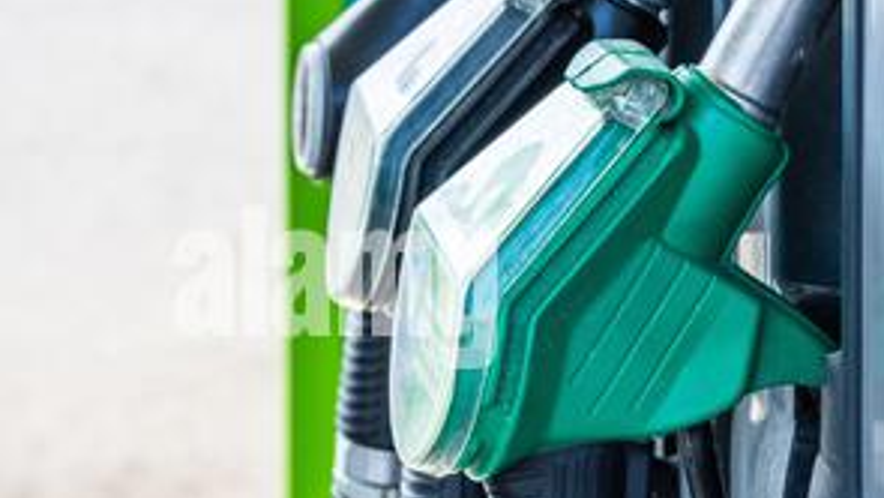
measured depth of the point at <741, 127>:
1.24 meters
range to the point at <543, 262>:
1.22 meters
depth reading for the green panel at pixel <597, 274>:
1.23 meters
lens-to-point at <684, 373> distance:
1.25 meters
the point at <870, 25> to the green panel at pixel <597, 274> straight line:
0.13 meters
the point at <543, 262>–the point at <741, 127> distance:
0.09 meters
